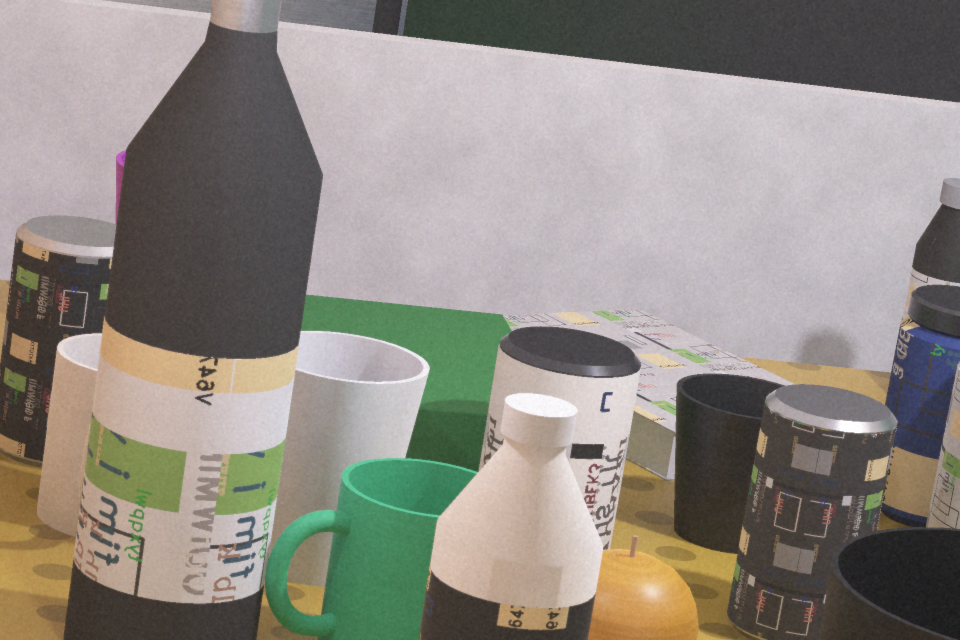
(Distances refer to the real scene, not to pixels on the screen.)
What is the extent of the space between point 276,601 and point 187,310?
15.4 cm

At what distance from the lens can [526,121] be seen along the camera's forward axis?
7.881 ft

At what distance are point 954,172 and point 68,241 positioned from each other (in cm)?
82.6

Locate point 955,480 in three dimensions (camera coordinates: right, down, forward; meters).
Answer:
(0.253, 0.085, 1.901)

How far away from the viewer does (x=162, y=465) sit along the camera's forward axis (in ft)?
5.168

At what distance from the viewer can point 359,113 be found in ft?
7.819

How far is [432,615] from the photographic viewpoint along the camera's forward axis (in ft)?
4.815

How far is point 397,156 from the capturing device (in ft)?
7.860

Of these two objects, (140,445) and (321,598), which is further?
(321,598)

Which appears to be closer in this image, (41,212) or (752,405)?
(752,405)

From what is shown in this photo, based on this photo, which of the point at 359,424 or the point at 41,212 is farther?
the point at 41,212

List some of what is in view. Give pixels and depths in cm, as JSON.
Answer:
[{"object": "bottle", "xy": [517, 539], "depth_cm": 144.3}, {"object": "can", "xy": [806, 504], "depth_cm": 174.4}]

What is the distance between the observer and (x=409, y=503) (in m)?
1.692

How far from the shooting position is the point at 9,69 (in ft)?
7.674

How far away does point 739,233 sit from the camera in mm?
2448

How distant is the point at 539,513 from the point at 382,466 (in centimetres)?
24.4

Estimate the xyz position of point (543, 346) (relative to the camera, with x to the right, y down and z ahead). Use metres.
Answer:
(0.033, 0.014, 1.827)

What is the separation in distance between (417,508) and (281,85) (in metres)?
0.239
